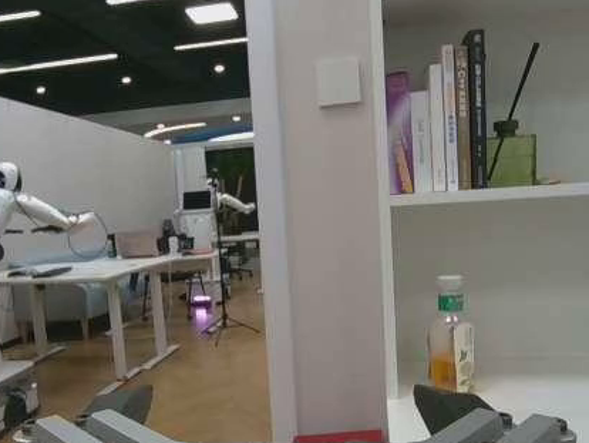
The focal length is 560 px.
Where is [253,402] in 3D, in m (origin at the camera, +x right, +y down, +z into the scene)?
(-0.225, 0.993, 3.007)

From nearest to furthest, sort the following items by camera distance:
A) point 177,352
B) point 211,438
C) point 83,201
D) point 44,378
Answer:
point 211,438
point 44,378
point 177,352
point 83,201

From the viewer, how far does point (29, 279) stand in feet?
10.75

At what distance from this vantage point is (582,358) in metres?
1.12

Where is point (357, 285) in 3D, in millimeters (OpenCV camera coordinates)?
(131, 136, 1187)

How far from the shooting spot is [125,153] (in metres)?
6.39

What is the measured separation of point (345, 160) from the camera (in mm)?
1178

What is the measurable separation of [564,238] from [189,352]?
3.31 metres

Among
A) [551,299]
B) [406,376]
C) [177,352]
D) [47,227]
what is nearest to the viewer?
[406,376]

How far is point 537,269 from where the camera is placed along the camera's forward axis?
113.1cm

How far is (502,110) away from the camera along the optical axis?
1.13 m

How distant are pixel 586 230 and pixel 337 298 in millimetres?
498

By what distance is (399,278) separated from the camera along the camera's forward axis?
116.0cm

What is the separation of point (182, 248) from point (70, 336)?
1.24 meters

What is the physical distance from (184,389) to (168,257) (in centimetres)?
139.3

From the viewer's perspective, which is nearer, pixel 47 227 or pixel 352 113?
pixel 352 113

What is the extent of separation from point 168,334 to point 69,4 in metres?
4.04

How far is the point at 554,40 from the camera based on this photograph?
3.650 ft

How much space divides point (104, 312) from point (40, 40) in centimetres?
398.3

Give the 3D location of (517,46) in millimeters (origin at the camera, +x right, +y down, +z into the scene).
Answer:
(421, -331, 1121)

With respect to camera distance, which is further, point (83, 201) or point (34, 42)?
point (34, 42)

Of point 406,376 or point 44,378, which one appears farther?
point 44,378

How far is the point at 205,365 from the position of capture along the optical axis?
12.109ft
